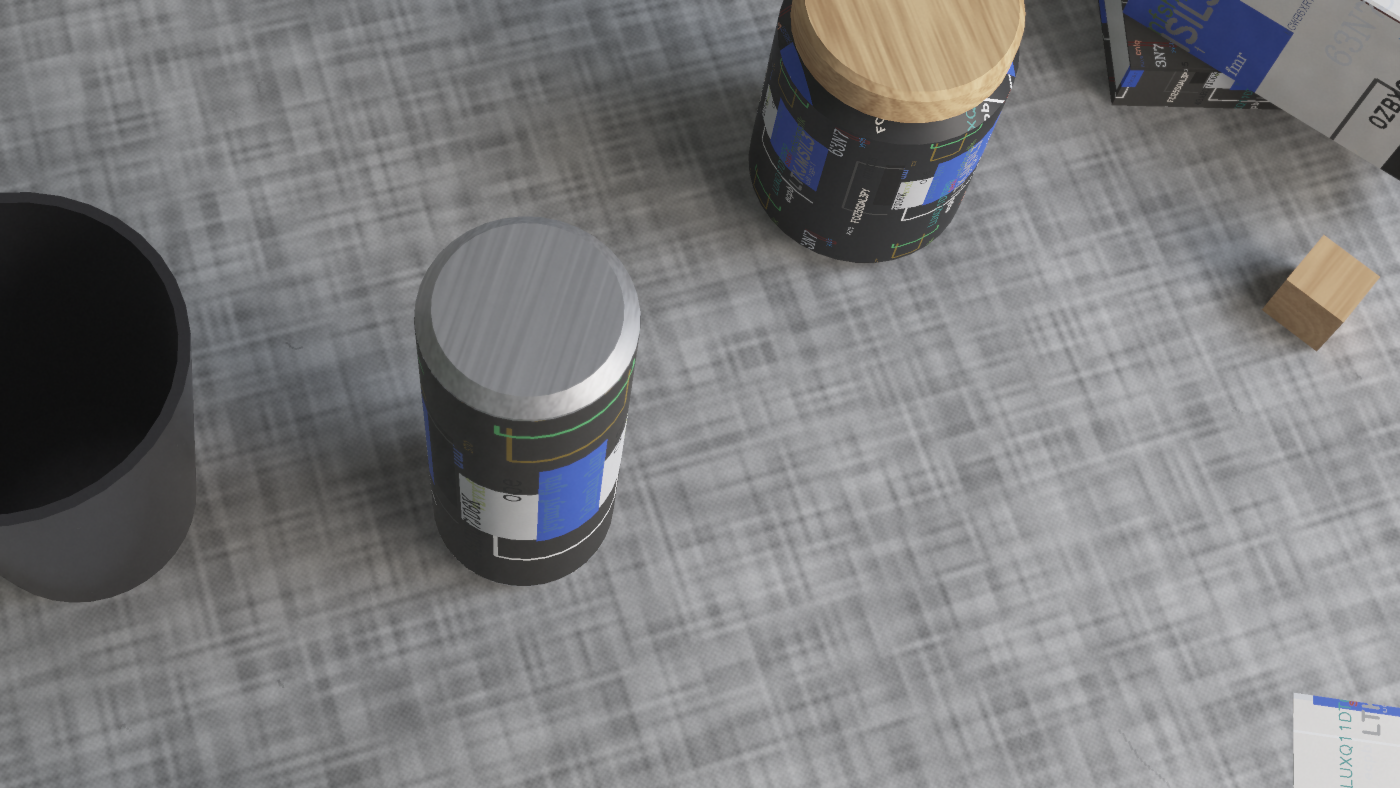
Wider than 2 in? I mean the block @ (1321, 293). no
What would you say the width of the can is in inches? Leave out the unit. 2.0
What is the Euclidean distance between the can @ (525, 394) and the block @ (1321, 293) in inches? Leave out the unit. 11.2
How big is the block @ (1321, 293) along its longest side in inches? Leave out the unit. 1.2
